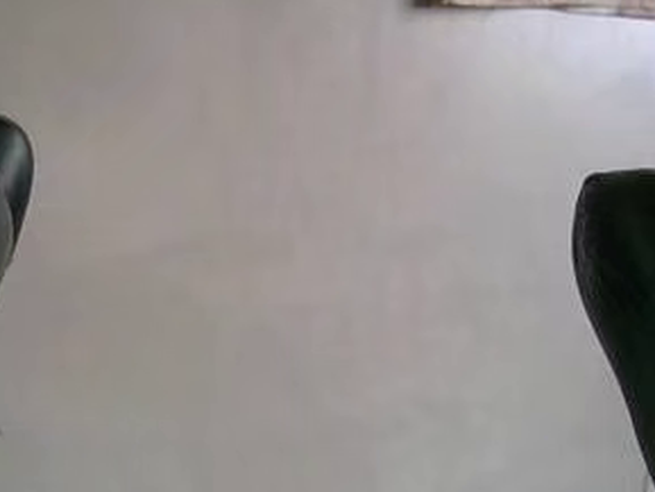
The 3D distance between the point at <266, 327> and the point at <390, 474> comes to 15 cm.
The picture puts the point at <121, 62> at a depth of 59 cm.
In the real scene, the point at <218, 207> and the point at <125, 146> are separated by 8 cm, point to point.
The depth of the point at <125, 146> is 61 cm.
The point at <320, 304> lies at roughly 66 cm from the camera.
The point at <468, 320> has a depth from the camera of 69 cm.
